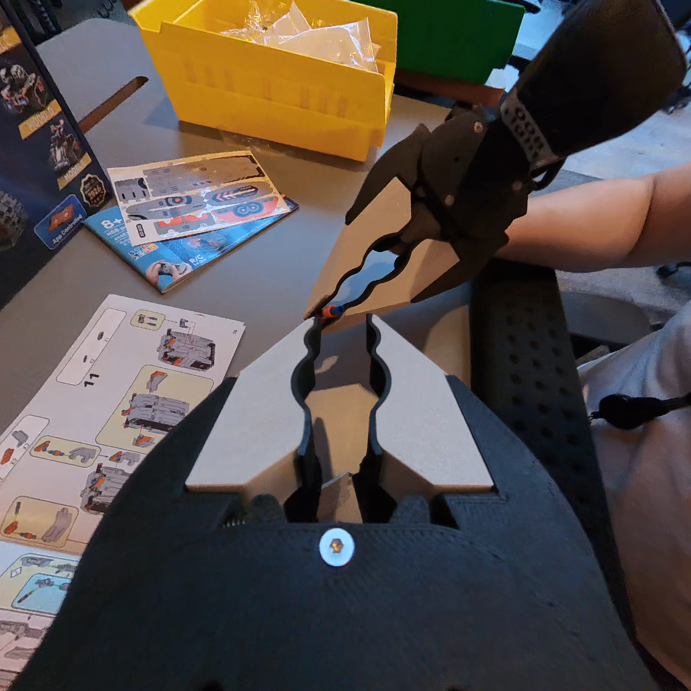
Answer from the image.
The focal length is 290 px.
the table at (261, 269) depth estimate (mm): 303
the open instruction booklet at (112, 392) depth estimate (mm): 225
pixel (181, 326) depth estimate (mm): 259
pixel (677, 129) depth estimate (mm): 2450
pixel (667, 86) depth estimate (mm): 93
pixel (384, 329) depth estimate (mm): 119
